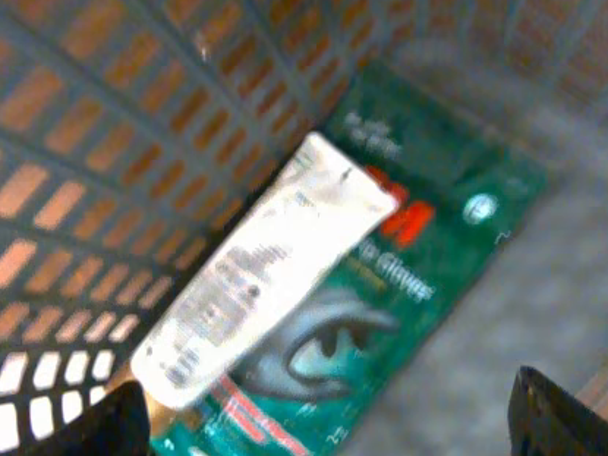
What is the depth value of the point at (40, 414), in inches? Roughly 11.0 in
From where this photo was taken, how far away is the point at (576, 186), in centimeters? Roughly 29.2 cm
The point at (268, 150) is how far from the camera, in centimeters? Roughly 30.9 cm
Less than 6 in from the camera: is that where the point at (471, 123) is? No
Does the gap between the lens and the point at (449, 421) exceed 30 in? No
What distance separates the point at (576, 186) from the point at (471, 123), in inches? Roughly 3.0 in
